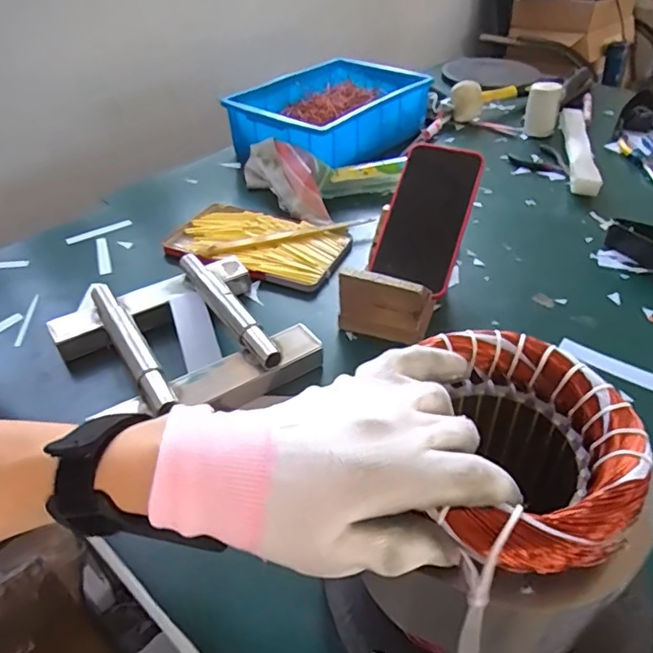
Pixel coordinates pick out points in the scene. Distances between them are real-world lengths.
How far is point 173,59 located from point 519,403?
55.14 inches

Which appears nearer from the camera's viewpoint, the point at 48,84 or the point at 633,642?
the point at 633,642

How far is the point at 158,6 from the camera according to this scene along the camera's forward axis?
121.8 centimetres

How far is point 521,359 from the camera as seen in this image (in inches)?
11.72

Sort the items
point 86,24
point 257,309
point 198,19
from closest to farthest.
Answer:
1. point 257,309
2. point 86,24
3. point 198,19

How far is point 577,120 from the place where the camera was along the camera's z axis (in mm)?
855

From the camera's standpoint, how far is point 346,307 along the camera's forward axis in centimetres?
50.8

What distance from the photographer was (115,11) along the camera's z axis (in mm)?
1146

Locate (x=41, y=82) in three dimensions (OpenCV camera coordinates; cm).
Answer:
(-55.8, -47.8, 105.4)

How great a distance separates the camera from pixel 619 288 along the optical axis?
1.867 ft

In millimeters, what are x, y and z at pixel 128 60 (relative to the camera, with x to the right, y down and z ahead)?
(-480, -646, 1305)

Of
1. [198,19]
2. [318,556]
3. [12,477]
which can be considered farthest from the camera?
[198,19]

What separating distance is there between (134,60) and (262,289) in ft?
3.411

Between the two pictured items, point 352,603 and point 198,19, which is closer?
point 352,603

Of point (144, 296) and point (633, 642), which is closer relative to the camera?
point (633, 642)

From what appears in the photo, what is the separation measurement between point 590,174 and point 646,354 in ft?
1.053

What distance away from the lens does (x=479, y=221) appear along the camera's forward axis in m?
0.679

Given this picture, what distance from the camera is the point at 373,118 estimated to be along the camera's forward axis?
2.547ft

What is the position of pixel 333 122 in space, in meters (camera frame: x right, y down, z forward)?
(0.009, -0.268, 0.705)

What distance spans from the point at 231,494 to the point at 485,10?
6.441 ft

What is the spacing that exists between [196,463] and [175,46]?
1407 millimetres

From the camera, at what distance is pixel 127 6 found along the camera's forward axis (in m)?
1.163

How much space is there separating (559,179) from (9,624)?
35.35 inches
